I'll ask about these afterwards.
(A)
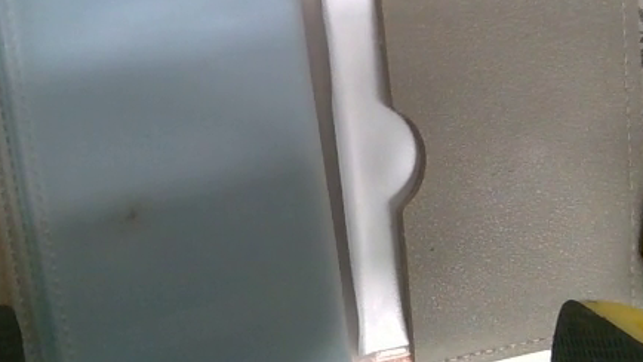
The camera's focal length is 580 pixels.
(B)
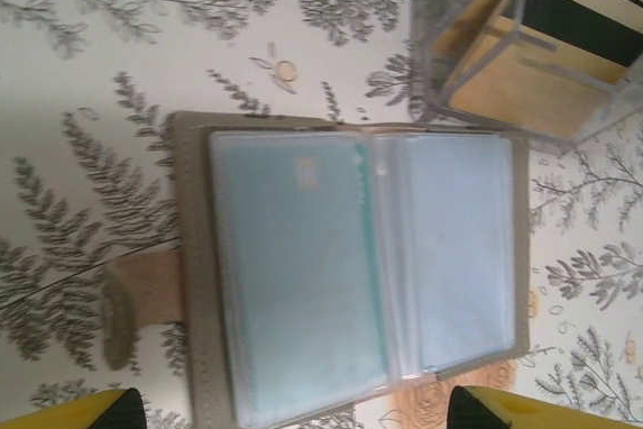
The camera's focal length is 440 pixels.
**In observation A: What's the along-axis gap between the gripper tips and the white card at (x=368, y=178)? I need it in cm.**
Around 3.9 centimetres.

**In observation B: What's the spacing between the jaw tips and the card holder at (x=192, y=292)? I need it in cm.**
Around 5.7 centimetres.

